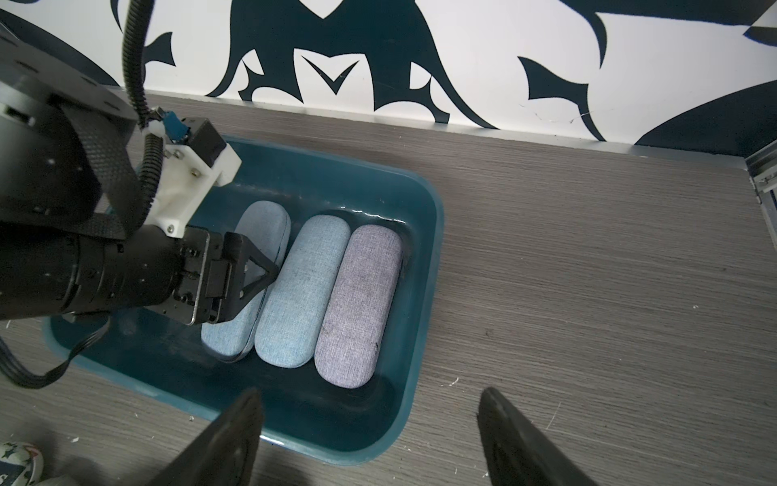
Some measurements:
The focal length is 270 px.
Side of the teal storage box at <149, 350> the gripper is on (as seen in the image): right
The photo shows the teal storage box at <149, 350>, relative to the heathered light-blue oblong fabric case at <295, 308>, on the left.
